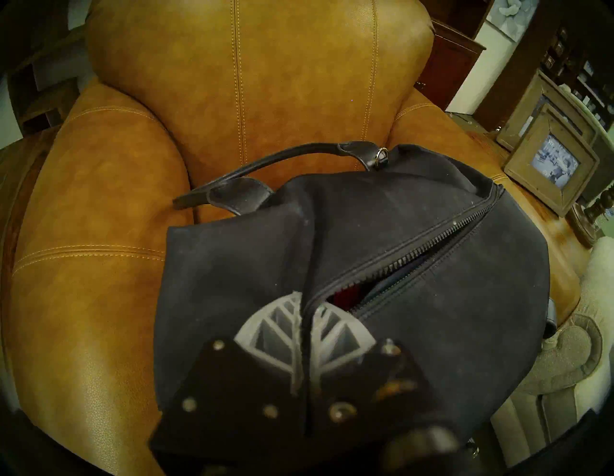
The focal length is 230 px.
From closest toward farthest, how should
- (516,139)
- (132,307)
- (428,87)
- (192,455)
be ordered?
(192,455), (132,307), (516,139), (428,87)

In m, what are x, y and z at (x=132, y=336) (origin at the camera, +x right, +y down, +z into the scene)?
(-0.164, 0.095, 0.195)

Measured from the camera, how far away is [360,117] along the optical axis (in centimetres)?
50.4

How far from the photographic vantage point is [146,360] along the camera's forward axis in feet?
0.631

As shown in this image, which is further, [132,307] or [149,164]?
[149,164]

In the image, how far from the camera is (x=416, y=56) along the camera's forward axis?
505mm

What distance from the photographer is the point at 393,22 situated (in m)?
0.426

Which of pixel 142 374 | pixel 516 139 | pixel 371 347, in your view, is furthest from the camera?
pixel 516 139

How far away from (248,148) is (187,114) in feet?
0.409

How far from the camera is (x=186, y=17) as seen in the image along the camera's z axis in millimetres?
296

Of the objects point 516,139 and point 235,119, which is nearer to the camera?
point 235,119

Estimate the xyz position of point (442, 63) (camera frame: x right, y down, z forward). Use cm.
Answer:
(88.0, -111.2, 128.8)

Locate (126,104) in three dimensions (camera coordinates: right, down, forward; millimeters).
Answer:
(-326, -240, 359)

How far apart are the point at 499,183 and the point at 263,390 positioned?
2.073 feet

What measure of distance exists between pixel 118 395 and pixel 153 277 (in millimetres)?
123

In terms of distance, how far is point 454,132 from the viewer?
0.549 metres

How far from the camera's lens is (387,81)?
48.9cm

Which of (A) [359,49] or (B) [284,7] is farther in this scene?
(A) [359,49]

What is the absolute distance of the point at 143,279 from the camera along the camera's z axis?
0.769ft

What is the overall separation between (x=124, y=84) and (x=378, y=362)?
0.558 meters

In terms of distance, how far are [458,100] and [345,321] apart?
304.2cm

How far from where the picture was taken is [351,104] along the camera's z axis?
1.568ft

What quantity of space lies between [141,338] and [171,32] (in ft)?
1.454
